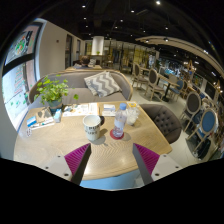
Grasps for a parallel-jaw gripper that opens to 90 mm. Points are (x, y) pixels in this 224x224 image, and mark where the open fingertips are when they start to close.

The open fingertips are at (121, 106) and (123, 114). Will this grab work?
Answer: Yes

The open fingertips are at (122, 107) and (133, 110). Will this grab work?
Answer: No

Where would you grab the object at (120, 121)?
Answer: [[116, 108], [128, 110]]

